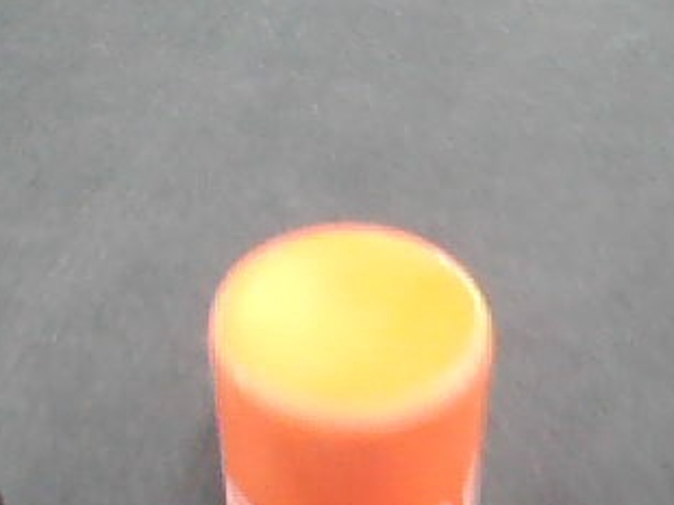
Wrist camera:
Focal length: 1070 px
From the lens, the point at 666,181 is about 322 mm away.
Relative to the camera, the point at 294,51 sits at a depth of 369 mm.
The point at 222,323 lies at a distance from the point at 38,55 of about 229 mm.
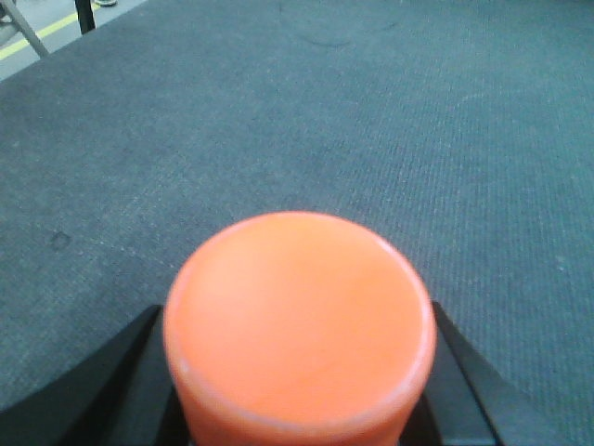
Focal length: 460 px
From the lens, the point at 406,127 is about 249 mm away.
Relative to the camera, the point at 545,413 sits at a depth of 145 mm.
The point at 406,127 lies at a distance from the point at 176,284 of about 195 mm.
